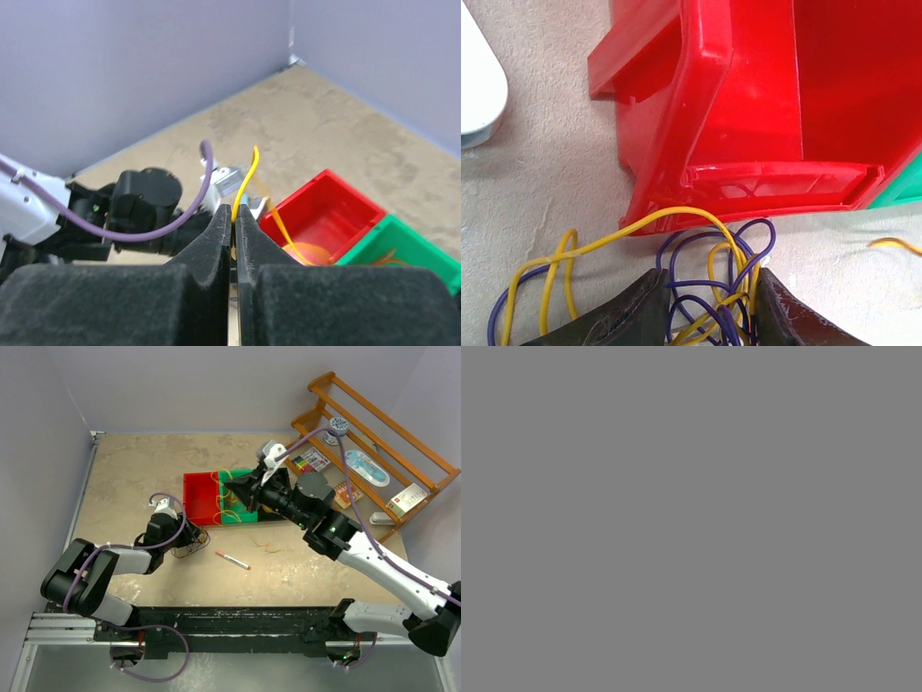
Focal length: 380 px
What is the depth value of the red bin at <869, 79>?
0.166 m.
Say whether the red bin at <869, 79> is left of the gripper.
No.
